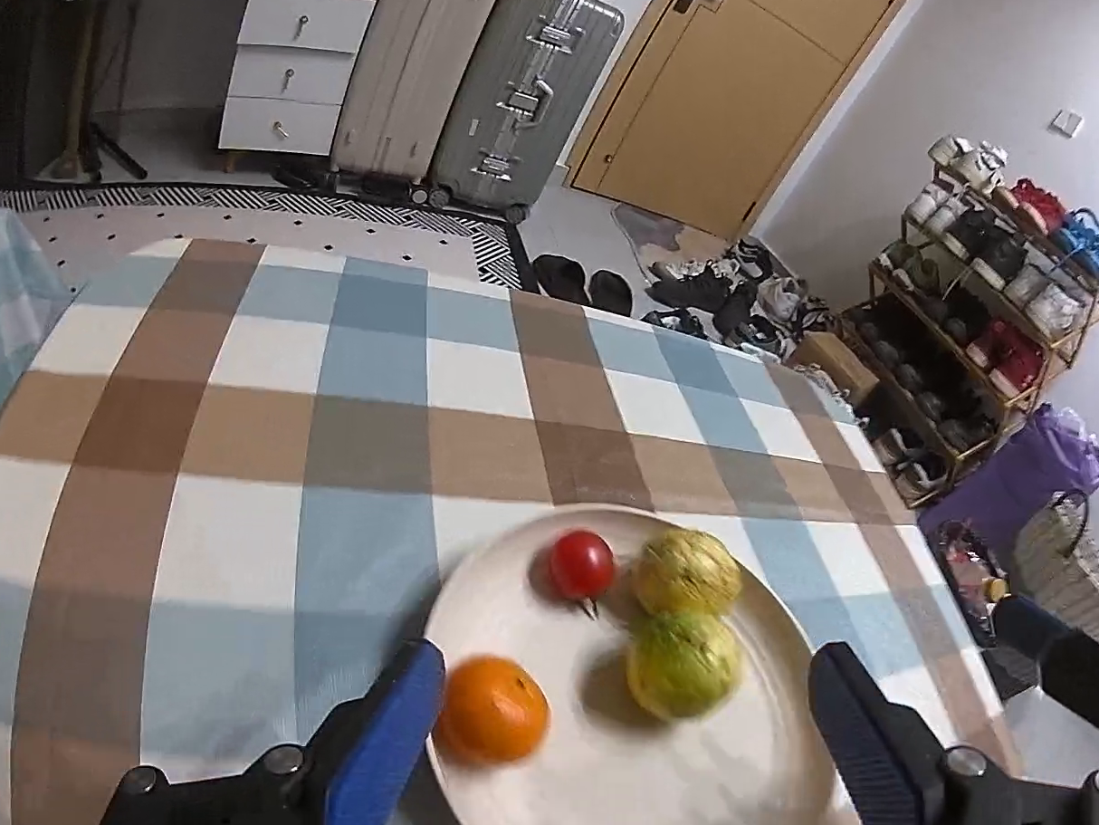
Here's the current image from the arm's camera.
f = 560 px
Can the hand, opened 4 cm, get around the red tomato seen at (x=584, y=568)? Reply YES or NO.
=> YES
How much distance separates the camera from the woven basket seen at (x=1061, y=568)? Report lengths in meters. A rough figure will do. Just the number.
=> 0.85
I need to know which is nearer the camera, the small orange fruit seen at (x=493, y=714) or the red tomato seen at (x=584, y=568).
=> small orange fruit
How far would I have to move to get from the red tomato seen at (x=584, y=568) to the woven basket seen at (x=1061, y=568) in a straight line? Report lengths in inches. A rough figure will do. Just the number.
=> 42
